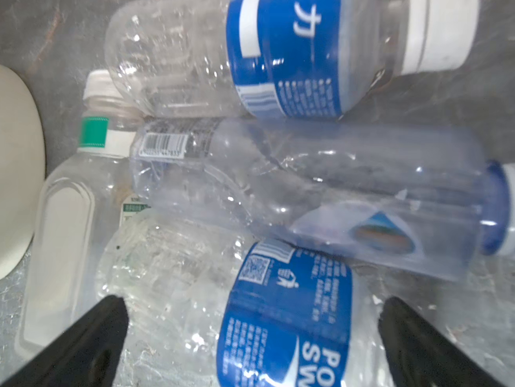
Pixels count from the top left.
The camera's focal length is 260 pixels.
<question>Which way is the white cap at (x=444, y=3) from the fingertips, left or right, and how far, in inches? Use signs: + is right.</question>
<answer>2.7</answer>
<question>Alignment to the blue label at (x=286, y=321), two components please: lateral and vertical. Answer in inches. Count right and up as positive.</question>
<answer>[0.5, -0.3]</answer>
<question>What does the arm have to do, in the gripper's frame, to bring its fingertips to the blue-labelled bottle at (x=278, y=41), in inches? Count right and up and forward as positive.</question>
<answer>[0.4, 3.1, 1.7]</answer>
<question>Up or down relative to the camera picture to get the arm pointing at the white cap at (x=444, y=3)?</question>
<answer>up</answer>
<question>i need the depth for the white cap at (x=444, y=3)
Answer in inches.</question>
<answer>3.6</answer>
